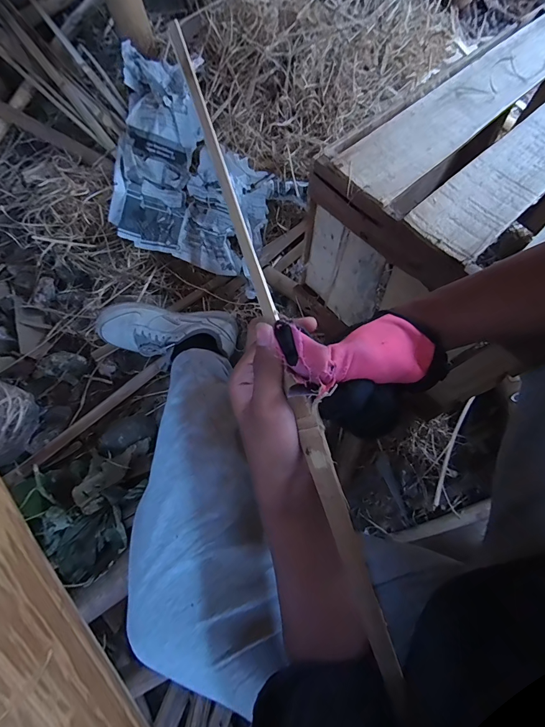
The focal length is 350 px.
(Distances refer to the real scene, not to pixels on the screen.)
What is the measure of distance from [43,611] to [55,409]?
0.798 m

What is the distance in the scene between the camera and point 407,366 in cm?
26.8

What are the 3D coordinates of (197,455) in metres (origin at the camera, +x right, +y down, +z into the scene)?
(-0.114, 0.141, 0.537)

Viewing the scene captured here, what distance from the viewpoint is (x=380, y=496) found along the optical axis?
0.686 metres

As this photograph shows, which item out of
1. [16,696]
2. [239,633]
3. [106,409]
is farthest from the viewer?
[106,409]

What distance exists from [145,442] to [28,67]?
1.100m

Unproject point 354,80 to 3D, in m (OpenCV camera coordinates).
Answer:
(0.217, -0.741, 0.904)

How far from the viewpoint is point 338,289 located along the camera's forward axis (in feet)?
2.082

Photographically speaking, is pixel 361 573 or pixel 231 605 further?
pixel 231 605

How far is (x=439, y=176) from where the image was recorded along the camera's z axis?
2.708 feet

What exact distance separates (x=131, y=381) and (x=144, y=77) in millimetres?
754

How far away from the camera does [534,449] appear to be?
40.1 centimetres

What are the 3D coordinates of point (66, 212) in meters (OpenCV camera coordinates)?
(-0.502, -0.369, 0.861)

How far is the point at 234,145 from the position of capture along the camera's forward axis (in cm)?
85.9

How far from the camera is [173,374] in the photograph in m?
0.667

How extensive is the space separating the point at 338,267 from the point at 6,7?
1.296 metres

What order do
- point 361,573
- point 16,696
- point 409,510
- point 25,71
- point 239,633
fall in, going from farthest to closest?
point 25,71
point 409,510
point 239,633
point 361,573
point 16,696

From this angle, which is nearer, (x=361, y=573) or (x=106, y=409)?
(x=361, y=573)

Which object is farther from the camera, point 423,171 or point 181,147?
point 181,147

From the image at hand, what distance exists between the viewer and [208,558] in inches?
17.82

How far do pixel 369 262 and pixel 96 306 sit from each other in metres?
0.651

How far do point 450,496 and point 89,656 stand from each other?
2.409 ft

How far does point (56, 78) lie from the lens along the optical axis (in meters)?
0.962
